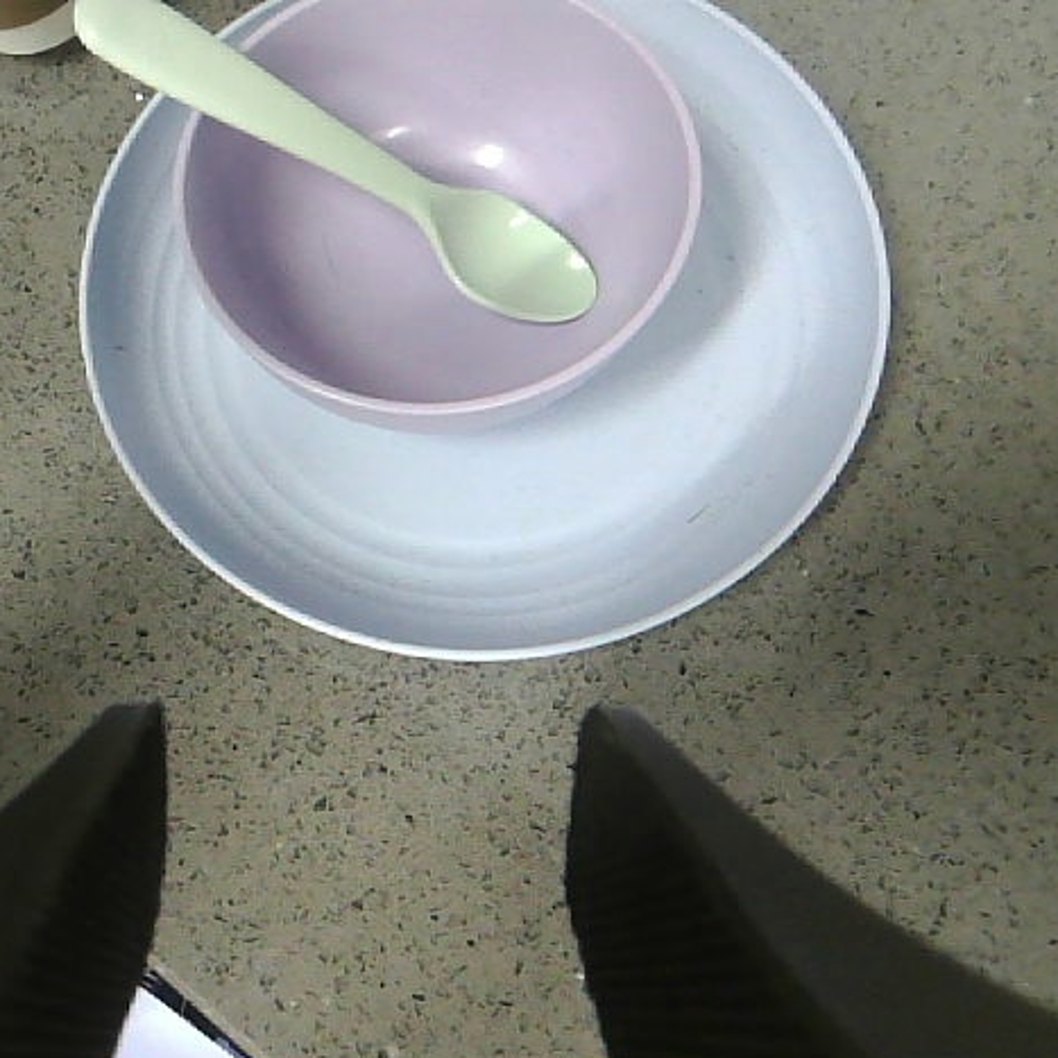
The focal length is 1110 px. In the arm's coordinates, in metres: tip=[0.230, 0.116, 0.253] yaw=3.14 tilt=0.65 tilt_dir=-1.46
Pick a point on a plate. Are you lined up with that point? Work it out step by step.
Plate: pixel (560, 531)
Where the gripper would land if lowered straight down: (421, 807)
Error right in the picture ~ 0.039 m
Error up in the picture ~ 0.075 m
Picture right, in the arm's axes = (cos(yaw), sin(yaw)) = (cos(3.14), sin(3.14)) = (-1.000, 0.002)
Picture up, in the arm's axes = (-sin(yaw), cos(yaw)) = (-0.002, -1.000)
Move = error right * picture right + error up * picture up = 0.039 * (-1.000, 0.002) + 0.075 * (-0.002, -1.000) = (-0.039, -0.075) m
Goal = tip + move = (0.230, 0.116) + (-0.039, -0.075) = (0.191, 0.041) m
Distance to move = sqrt((-0.039)**2 + (-0.075)**2) = 0.085 m
Lined up (within 0.02 m)? 0.085 >= 0.02, so no
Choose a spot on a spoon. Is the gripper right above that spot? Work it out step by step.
Spoon: pixel (508, 259)
Where the gripper would land if lowered straight down: (421, 807)
Error right in the picture ~ 0.026 m
Error up in the picture ~ 0.152 m
Picture right, in the arm's axes = (cos(yaw), sin(yaw)) = (cos(3.14), sin(3.14)) = (-1.000, 0.002)
Picture up, in the arm's axes = (-sin(yaw), cos(yaw)) = (-0.002, -1.000)
Move = error right * picture right + error up * picture up = 0.026 * (-1.000, 0.002) + 0.152 * (-0.002, -1.000) = (-0.026, -0.152) m
Goal = tip + move = (0.230, 0.116) + (-0.026, -0.152) = (0.204, -0.036) m
Distance to move = sqrt((-0.026)**2 + (-0.152)**2) = 0.154 m
Lined up (within 0.02 m)? 0.154 >= 0.02, so no
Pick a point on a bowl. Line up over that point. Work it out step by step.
Bowl: pixel (529, 100)
Where the gripper would land if lowered straight down: (421, 807)
Error right in the picture ~ 0.033 m
Error up in the picture ~ 0.200 m
Picture right, in the arm's axes = (cos(yaw), sin(yaw)) = (cos(3.14), sin(3.14)) = (-1.000, 0.002)
Picture up, in the arm's axes = (-sin(yaw), cos(yaw)) = (-0.002, -1.000)
Move = error right * picture right + error up * picture up = 0.033 * (-1.000, 0.002) + 0.200 * (-0.002, -1.000) = (-0.033, -0.200) m
Goal = tip + move = (0.230, 0.116) + (-0.033, -0.200) = (0.197, -0.084) m
Distance to move = sqrt((-0.033)**2 + (-0.200)**2) = 0.203 m
Lined up before the move (within 0.02 m)? 0.203 >= 0.02, so no
